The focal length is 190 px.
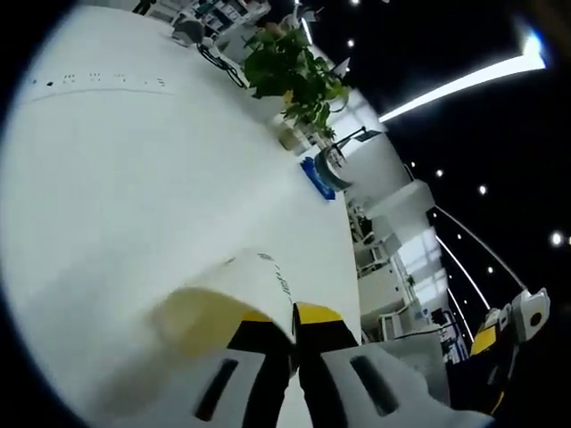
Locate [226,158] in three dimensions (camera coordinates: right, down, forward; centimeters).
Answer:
(-9.6, -8.3, 26.4)

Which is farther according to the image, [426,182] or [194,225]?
[426,182]

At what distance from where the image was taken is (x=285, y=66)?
1.245ft

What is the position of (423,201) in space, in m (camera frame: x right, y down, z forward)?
(3.629, -0.316, 4.228)

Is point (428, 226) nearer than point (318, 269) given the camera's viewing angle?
No

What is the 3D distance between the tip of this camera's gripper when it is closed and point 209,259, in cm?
7.7

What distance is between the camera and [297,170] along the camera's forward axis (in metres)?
0.565

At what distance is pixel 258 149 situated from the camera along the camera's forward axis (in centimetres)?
39.2

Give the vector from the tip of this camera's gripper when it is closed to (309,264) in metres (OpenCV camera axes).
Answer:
(0.034, 0.034, 0.182)

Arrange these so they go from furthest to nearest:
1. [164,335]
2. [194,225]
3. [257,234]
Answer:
[257,234]
[194,225]
[164,335]

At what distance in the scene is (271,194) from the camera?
0.328 meters

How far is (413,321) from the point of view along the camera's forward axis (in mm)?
1591

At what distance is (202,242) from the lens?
0.520 feet

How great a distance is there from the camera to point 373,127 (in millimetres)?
4534

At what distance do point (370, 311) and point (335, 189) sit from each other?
221.5 cm

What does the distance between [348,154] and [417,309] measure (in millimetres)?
4123

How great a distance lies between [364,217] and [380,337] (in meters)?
2.109

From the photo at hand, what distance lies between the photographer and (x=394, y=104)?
11.888ft

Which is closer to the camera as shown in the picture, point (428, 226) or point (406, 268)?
point (428, 226)

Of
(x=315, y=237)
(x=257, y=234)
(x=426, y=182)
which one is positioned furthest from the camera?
(x=426, y=182)

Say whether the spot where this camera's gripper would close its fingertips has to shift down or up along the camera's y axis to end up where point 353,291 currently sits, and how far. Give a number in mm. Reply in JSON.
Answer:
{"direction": "down", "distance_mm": 138}

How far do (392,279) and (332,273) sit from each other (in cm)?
248.2

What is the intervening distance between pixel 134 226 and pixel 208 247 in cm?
7.2

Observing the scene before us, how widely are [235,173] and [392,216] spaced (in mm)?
5130

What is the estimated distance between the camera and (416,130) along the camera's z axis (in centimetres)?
341.8

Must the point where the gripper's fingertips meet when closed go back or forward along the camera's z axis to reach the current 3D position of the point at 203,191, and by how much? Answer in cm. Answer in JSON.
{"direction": "forward", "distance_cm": 6.8}

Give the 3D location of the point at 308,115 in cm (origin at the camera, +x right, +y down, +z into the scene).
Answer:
(5.6, -30.7, 53.5)
